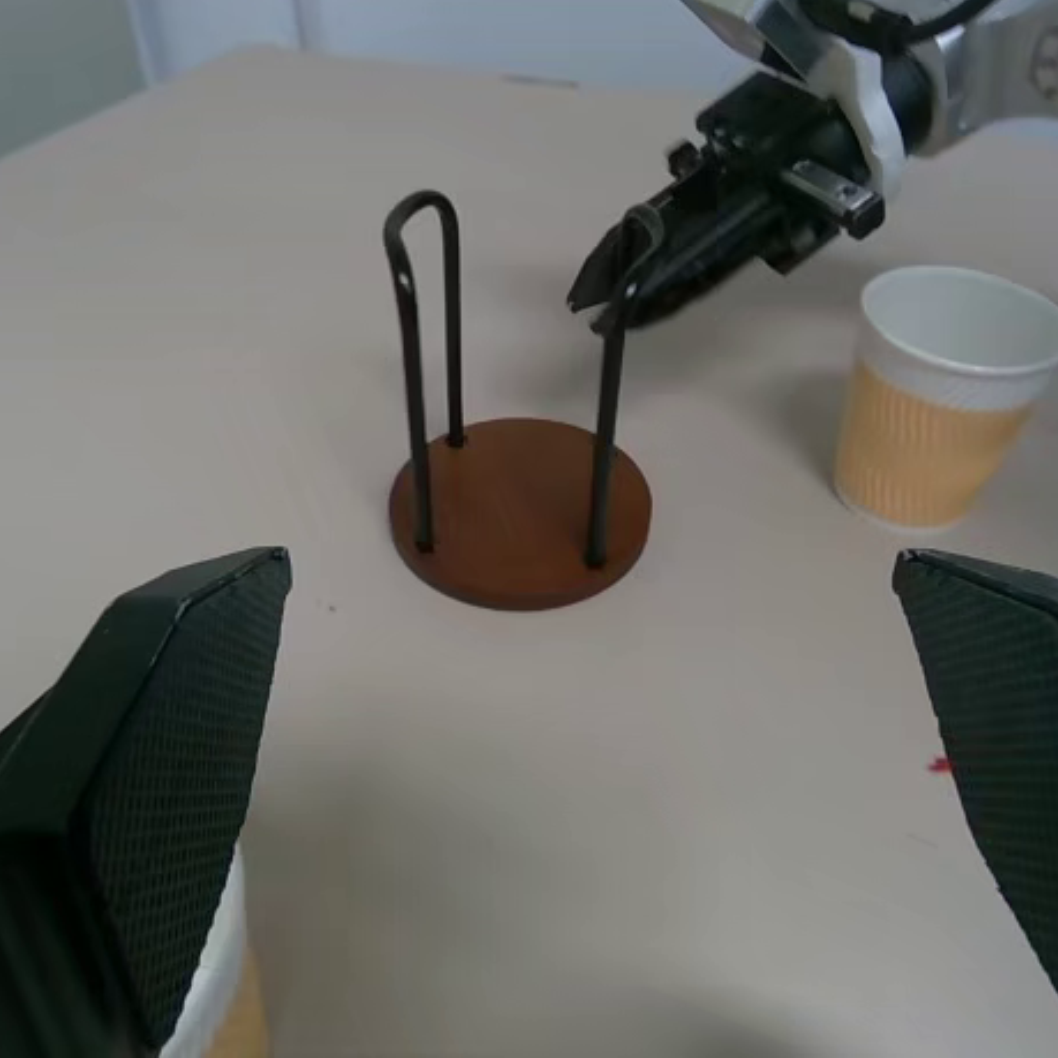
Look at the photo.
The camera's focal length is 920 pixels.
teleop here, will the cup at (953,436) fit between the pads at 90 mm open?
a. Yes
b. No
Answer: a. Yes
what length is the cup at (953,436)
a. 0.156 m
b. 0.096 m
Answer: b. 0.096 m
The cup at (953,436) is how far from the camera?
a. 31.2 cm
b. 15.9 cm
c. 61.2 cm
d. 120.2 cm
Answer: a. 31.2 cm
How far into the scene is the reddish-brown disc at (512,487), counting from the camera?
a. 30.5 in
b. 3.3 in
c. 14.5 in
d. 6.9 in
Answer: c. 14.5 in
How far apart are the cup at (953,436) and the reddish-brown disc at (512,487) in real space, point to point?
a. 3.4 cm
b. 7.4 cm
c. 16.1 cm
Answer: c. 16.1 cm
